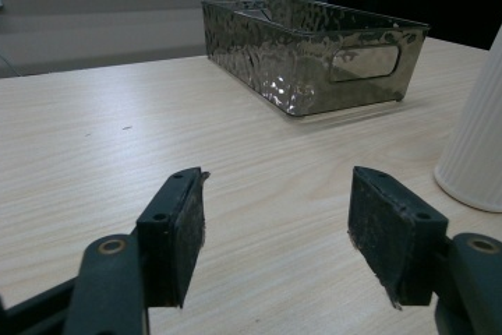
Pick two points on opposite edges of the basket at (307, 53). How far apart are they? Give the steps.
Physical size ≈ 27.4 cm
Edges: (211, 58), (417, 58)
Size in pixels = 417 - 211 = 206 px
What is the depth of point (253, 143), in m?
0.275
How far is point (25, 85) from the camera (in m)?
0.376
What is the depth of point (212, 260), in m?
0.176
